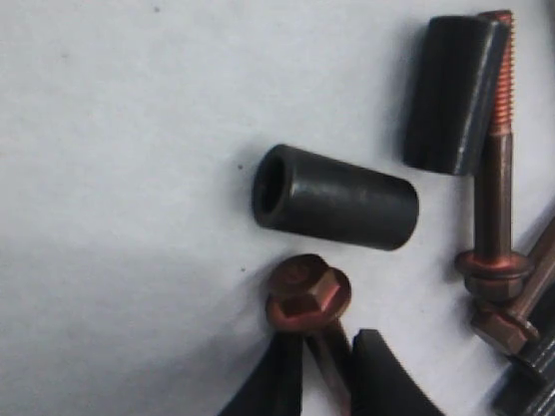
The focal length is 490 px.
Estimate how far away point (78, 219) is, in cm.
9.4
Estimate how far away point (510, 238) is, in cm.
13.5
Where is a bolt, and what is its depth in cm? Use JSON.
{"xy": [307, 291], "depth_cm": 10.6}
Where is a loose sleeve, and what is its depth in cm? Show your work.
Location: (334, 196)
Edge pixels: (254, 181), (416, 221)
Size in pixels = √((416 - 254)² + (221 - 181)²) = 167 px
Real size ≈ 3.8 cm
Depth = focal length × real size / size in pixels = 490 × 3.8 / 167 = 11.1 cm
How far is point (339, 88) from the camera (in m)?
0.110
